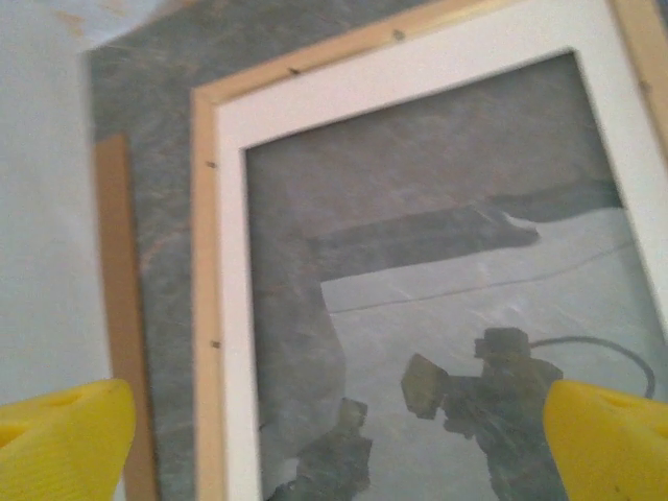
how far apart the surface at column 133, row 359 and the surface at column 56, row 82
around 30.6 cm
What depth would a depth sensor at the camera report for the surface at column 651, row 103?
around 24.9 cm
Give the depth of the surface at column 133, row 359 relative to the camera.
around 35.2 cm
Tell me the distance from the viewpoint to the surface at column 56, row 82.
around 42.7 cm
